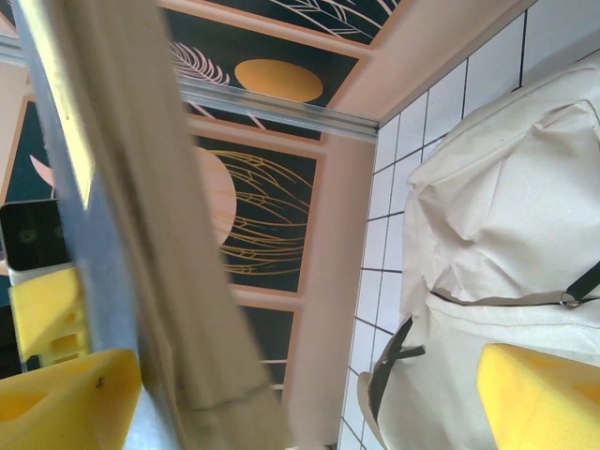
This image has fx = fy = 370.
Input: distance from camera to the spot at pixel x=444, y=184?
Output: 440 mm.
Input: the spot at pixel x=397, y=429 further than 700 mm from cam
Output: No.
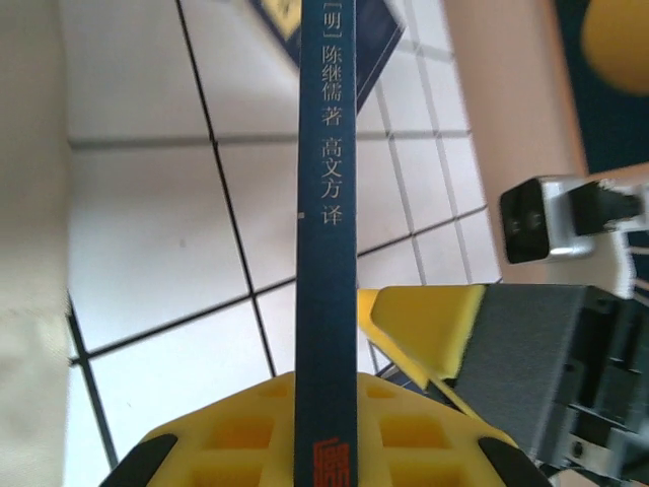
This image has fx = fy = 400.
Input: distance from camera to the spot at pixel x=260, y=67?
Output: 287 mm.
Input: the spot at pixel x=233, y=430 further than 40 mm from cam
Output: Yes.
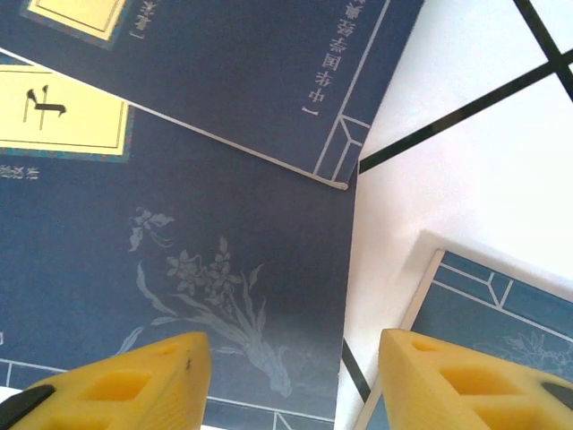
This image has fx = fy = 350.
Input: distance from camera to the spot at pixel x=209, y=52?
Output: 117 mm.
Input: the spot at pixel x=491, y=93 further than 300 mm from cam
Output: No.
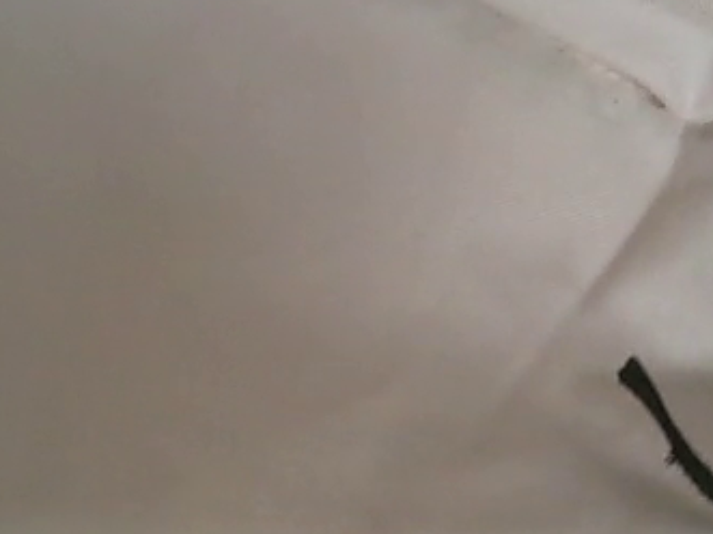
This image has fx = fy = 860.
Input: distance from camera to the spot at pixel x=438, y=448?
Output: 183 mm.
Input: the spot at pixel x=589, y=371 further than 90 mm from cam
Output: Yes.
